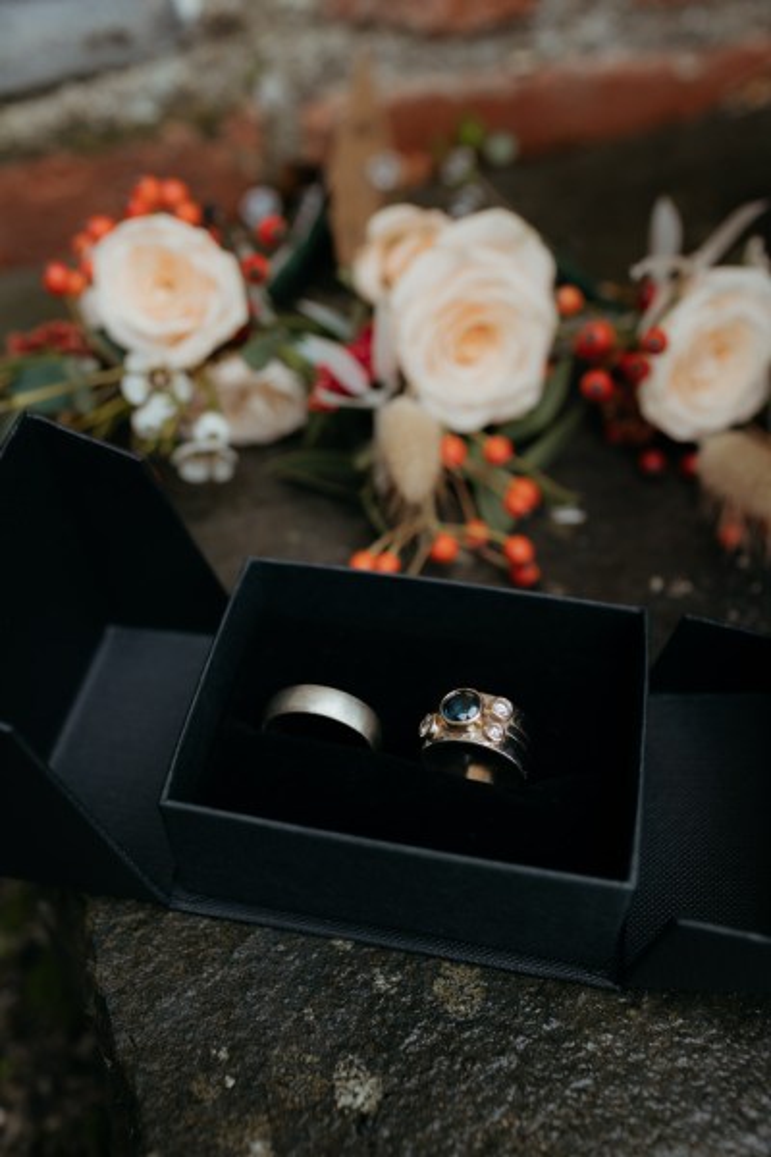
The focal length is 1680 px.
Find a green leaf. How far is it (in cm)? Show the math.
Location: (544, 405)
Edges: (515, 444), (571, 361)
Apparent size = sqrt((571 - 515)^2 + (444 - 361)^2) = 100 px
Actual size ≈ 2.7 cm
Depth = focal length * actual size / apparent size = 1680 * 2.7 / 100 = 45.4 cm
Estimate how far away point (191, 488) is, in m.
0.461
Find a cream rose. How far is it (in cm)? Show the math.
Location: (473, 334)
Edges: (459, 222), (486, 425)
Apparent size = sqrt((486 - 459)^2 + (425 - 222)^2) = 205 px
Actual size ≈ 5.1 cm
Depth = focal length * actual size / apparent size = 1680 * 5.1 / 205 = 41.8 cm
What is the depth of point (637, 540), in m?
0.445
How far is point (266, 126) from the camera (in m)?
0.542
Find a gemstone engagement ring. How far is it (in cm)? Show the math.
Location: (477, 737)
Edges: (426, 716), (525, 764)
Apparent size = sqrt((525 - 426)^2 + (764 - 716)^2) = 110 px
Actual size ≈ 2.4 cm
Depth = focal length * actual size / apparent size = 1680 * 2.4 / 110 = 36.7 cm
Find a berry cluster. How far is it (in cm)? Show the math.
Location: (471, 523)
Edges: (357, 569), (529, 477)
Apparent size = sqrt((529 - 357)^2 + (569 - 477)^2) = 195 px
Actual size ≈ 5.0 cm
Depth = focal length * actual size / apparent size = 1680 * 5.0 / 195 = 43.1 cm
